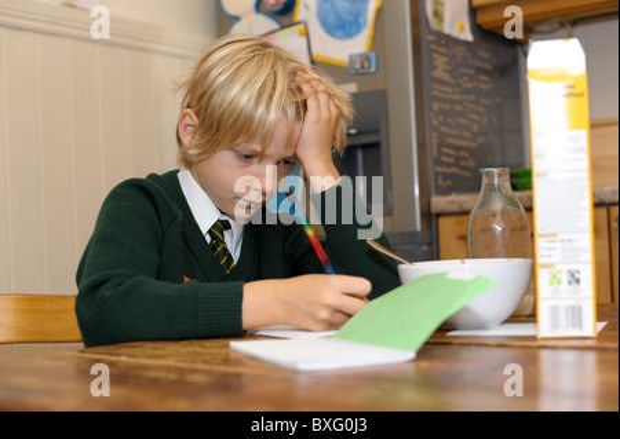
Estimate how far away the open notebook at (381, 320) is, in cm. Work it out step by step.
Endpoints: (261, 360), (494, 282)
True span ≈ 20.7 cm
Apparent span = √((494 − 261)² + (360 − 282)²) = 246 px
Focal length ≈ 750 px
Depth = focal length × true span / apparent span = 750 × 20.7 / 246 = 63.1 cm
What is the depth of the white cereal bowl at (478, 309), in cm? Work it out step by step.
Endpoints: (400, 281), (531, 275)
True span ≈ 13.3 cm
Apparent span = √((531 − 400)² + (281 − 275)²) = 131 px
Depth = focal length × true span / apparent span = 750 × 13.3 / 131 = 76.1 cm
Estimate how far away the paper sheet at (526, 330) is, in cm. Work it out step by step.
Endpoints: (450, 331), (601, 330)
True span ≈ 15.2 cm
Apparent span = √((601 − 450)² + (331 − 330)²) = 151 px
Depth = focal length × true span / apparent span = 750 × 15.2 / 151 = 75.5 cm
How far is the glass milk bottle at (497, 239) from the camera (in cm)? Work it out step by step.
Endpoints: (508, 168), (513, 314)
True span ≈ 18.6 cm
Apparent span = √((513 − 508)² + (314 − 168)²) = 146 px
Depth = focal length × true span / apparent span = 750 × 18.6 / 146 = 95.5 cm
